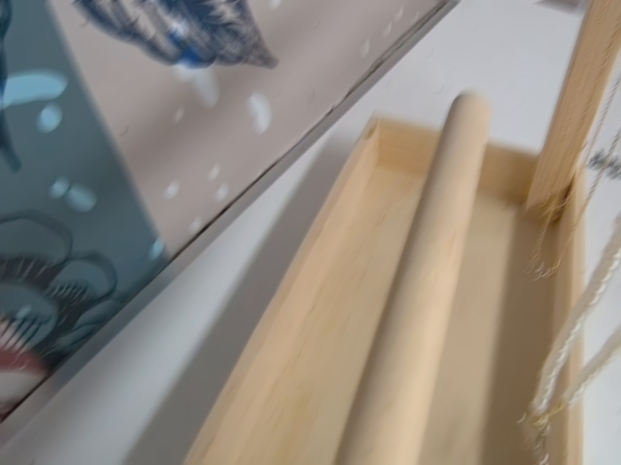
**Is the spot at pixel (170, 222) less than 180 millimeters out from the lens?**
No

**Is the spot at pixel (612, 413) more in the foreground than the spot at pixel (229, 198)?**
Yes

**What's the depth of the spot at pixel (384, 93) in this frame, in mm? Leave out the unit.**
453

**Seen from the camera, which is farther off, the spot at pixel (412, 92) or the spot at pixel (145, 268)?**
spot at pixel (412, 92)

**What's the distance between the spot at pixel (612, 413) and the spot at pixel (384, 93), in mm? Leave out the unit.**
310

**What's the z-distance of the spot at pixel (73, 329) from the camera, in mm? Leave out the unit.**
311

